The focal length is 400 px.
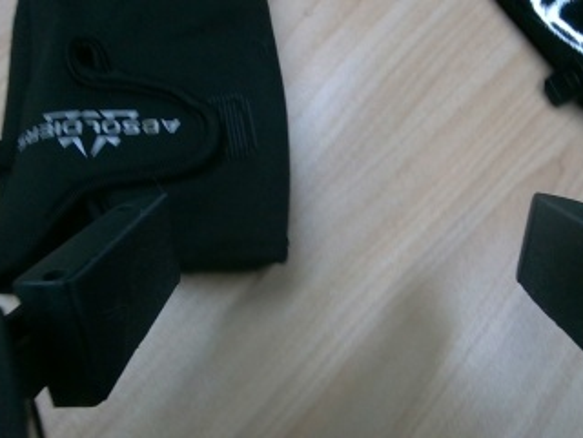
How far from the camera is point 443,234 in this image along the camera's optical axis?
128mm

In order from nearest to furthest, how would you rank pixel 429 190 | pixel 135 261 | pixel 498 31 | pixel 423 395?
1. pixel 135 261
2. pixel 423 395
3. pixel 429 190
4. pixel 498 31

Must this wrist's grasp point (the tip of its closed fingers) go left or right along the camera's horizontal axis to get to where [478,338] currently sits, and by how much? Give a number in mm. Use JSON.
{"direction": "right", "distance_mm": 39}

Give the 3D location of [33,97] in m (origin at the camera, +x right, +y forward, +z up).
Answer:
(-0.081, 0.130, 0.038)

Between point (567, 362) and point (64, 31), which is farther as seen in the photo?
point (64, 31)

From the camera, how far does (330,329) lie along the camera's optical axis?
119 millimetres

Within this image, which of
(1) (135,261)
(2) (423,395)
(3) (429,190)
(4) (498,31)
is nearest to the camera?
(1) (135,261)

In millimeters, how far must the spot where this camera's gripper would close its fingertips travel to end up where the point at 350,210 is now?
22

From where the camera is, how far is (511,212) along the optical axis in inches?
5.11

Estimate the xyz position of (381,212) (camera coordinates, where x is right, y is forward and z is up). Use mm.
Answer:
(30, 131, 2)

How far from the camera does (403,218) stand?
5.13 inches

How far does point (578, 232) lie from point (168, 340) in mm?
109

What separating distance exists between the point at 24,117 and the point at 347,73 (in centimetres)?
11.0

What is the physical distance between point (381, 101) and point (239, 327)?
9.5 centimetres

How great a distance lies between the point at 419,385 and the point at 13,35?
7.25 inches

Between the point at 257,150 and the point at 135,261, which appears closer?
the point at 135,261

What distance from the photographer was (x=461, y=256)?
0.412 feet

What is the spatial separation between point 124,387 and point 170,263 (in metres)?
0.048

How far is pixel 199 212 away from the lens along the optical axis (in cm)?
11.7

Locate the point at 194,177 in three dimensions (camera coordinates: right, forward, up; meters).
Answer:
(-0.028, 0.119, 0.012)

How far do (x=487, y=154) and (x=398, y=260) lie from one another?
5.3 cm

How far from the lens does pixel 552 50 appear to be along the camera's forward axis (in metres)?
0.147

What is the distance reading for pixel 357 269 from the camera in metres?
0.125

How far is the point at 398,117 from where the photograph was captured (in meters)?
0.143

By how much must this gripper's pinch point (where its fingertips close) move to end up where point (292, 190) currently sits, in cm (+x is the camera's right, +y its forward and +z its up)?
(-1.8, 2.5, 1.2)

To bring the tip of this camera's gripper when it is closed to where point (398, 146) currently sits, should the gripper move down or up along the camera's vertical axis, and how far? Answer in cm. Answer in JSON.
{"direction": "up", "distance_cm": 2.8}

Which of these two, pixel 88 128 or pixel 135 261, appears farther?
pixel 88 128
